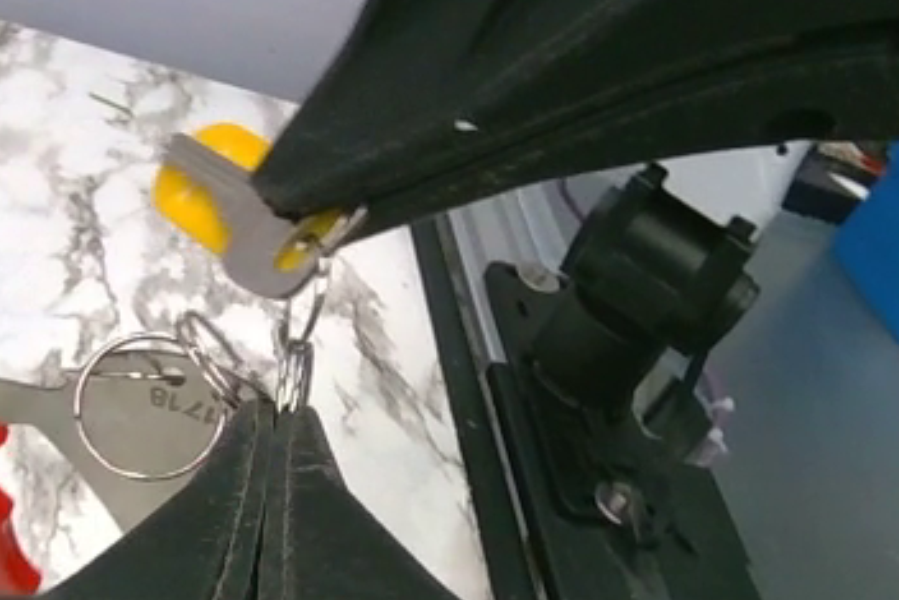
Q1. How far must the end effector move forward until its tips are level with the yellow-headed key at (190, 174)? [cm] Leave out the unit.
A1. 5.1

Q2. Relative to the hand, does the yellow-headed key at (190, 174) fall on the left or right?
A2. left

